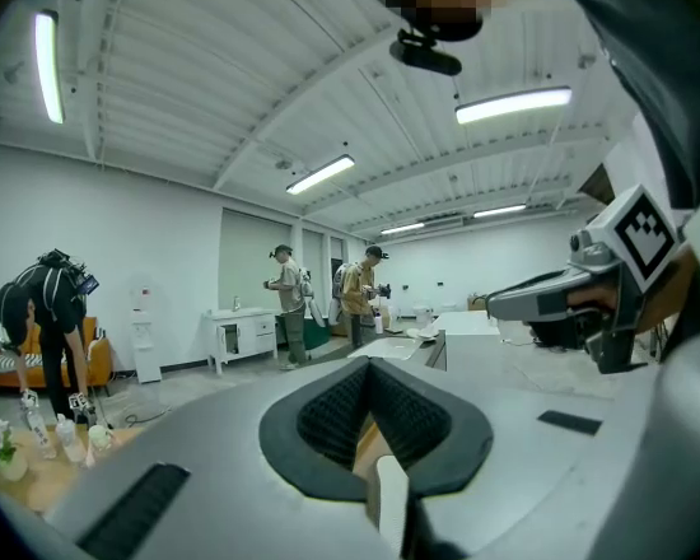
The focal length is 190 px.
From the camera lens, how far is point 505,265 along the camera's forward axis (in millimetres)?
3797

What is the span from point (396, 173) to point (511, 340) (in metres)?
3.26

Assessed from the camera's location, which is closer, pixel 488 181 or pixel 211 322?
pixel 211 322

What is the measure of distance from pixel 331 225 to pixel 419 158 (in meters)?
2.80

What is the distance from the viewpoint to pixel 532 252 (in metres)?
3.40

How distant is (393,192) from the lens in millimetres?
3379

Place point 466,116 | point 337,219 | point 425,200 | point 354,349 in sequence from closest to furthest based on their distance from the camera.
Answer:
point 354,349, point 466,116, point 425,200, point 337,219

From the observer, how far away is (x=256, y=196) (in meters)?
3.10

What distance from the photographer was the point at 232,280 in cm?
298.4

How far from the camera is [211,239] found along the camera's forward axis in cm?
267.8

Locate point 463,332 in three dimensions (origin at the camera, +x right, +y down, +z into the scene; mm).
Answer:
(1086, 526, 1658)

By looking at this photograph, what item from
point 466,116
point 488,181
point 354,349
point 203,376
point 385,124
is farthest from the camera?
point 488,181

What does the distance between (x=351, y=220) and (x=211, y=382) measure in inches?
171.44

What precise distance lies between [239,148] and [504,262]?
554.6 centimetres

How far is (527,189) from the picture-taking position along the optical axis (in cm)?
264.6

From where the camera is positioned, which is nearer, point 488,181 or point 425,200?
point 488,181

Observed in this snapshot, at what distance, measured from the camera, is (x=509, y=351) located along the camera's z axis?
210.3 cm

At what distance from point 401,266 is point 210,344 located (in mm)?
4658

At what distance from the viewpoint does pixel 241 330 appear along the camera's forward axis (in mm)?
2566

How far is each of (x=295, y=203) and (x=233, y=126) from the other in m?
2.13

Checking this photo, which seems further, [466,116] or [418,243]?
[418,243]

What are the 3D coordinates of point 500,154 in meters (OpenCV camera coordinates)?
(1.952, -1.624, 1.783)

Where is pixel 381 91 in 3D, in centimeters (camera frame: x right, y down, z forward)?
(25.6, -173.6, 129.4)
